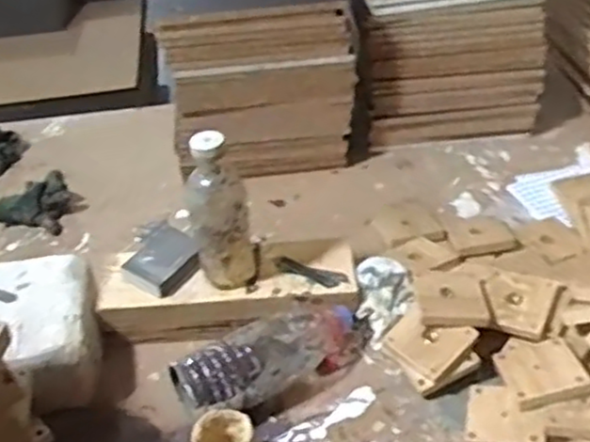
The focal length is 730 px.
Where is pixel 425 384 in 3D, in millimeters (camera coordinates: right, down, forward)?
(152, 190, 869)

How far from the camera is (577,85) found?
1310mm

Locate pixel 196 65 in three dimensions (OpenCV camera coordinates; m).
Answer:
(-0.145, -0.228, 1.055)

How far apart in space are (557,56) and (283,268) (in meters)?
0.71

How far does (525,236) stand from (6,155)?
2.890 ft

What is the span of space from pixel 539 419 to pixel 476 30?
0.64 m

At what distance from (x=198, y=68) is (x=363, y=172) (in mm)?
339

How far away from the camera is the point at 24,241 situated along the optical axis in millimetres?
1130

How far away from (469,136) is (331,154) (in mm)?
244

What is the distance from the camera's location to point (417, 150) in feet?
4.12

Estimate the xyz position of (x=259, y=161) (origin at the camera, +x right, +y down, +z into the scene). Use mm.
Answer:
(-57, -95, 1154)

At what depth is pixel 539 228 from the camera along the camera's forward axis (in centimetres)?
110.1

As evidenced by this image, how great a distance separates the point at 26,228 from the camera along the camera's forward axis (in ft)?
3.79

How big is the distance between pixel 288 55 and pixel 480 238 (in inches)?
15.06

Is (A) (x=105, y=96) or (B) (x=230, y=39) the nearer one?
(B) (x=230, y=39)

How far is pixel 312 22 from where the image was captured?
1.04m

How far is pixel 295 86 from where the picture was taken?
110.6cm

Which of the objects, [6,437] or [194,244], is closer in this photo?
[6,437]

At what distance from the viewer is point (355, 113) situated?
1.18 meters

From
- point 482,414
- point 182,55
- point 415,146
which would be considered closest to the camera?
point 482,414

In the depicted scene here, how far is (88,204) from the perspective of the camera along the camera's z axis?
1.16 meters

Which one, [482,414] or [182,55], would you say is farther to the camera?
[182,55]

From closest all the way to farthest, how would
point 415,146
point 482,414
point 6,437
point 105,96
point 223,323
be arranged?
point 6,437
point 482,414
point 223,323
point 415,146
point 105,96
